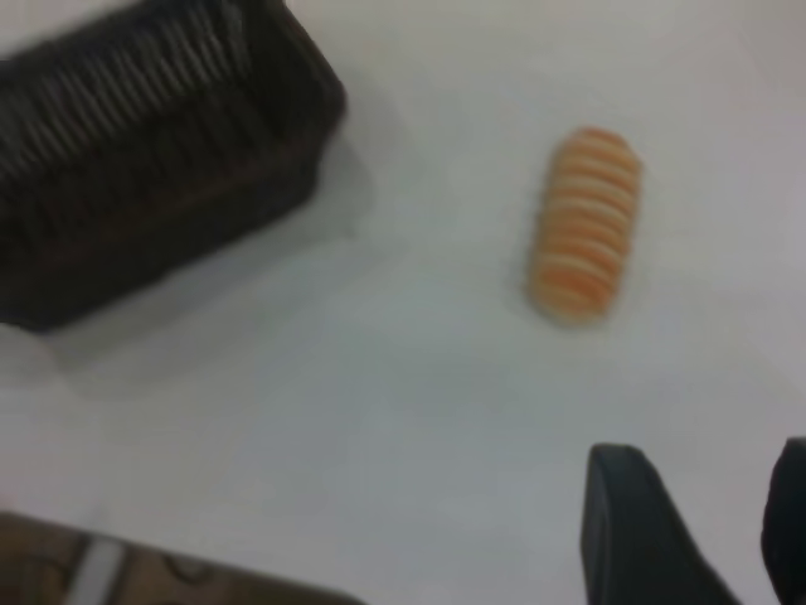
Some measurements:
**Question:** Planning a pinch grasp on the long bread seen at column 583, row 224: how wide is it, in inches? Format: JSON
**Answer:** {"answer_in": 2.4}

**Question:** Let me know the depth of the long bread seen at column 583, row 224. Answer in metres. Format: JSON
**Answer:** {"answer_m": 0.484}

